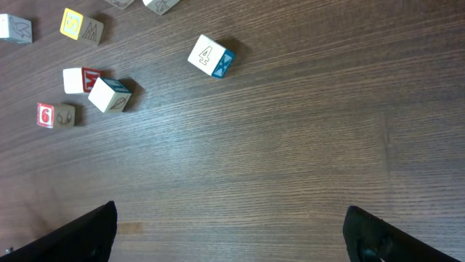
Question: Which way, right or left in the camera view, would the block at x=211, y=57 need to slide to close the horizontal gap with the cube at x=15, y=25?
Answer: left

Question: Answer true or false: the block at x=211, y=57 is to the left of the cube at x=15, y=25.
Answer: false

